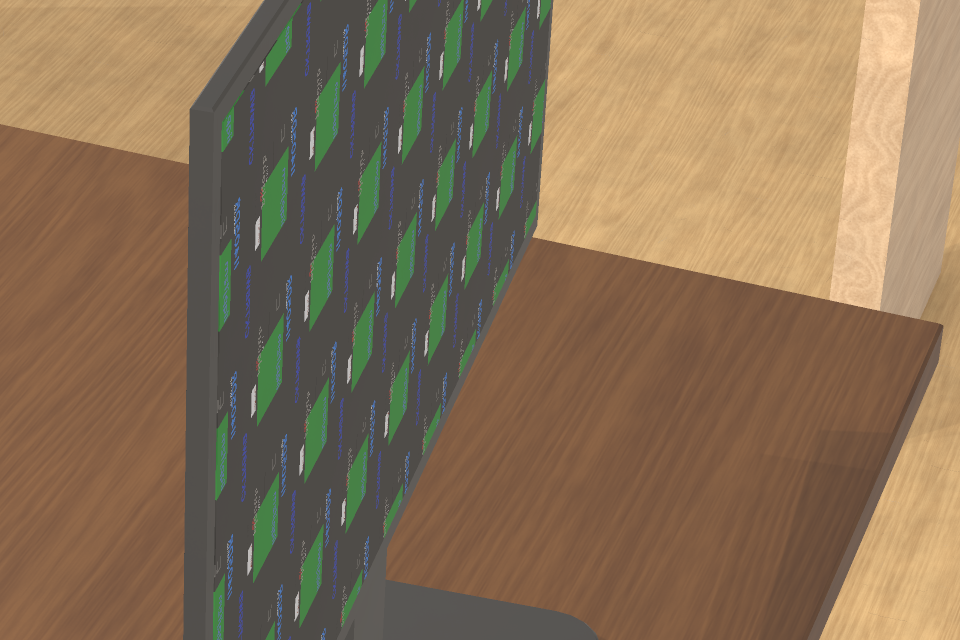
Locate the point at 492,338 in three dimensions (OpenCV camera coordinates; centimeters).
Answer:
(0.7, 1.0, 189.3)

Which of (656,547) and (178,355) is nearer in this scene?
(656,547)

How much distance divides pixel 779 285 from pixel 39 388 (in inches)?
59.42

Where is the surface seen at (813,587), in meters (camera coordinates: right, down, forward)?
(0.162, 0.130, 1.711)

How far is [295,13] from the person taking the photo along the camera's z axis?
119.6cm

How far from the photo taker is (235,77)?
1135mm

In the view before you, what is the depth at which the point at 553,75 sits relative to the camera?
3.584 meters

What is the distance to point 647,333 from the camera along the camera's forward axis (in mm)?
1906

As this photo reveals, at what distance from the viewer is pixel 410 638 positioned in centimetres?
164.1

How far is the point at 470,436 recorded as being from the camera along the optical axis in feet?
5.936

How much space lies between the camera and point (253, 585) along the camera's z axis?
1.278m

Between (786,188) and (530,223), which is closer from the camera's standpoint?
(530,223)

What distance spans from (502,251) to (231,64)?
545 mm

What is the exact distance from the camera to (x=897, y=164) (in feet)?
9.406

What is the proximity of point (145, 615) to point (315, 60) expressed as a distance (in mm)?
495

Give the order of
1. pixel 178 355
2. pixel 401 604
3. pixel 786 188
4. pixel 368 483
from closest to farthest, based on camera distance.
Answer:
1. pixel 368 483
2. pixel 401 604
3. pixel 178 355
4. pixel 786 188

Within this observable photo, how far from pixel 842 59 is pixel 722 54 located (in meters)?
0.125

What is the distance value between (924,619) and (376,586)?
1.316 meters

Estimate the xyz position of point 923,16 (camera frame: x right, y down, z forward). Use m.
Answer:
(0.356, -0.243, 2.824)

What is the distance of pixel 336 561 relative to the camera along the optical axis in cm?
141.6

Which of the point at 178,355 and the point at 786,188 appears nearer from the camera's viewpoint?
the point at 178,355

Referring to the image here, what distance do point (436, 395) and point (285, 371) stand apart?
0.999 ft

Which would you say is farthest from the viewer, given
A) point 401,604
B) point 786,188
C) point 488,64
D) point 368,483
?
point 786,188
